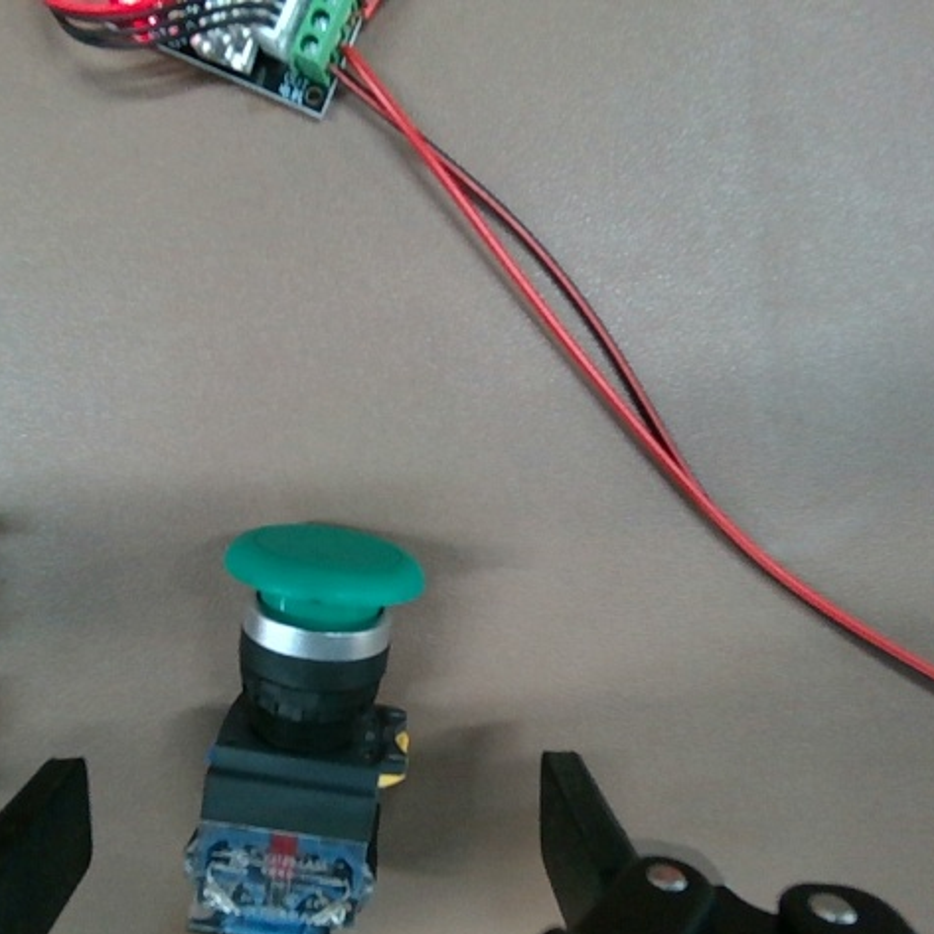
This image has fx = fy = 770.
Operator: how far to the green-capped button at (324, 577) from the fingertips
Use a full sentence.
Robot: The gap between the jaw tips and the green-capped button at (324, 577) is about 50 mm.
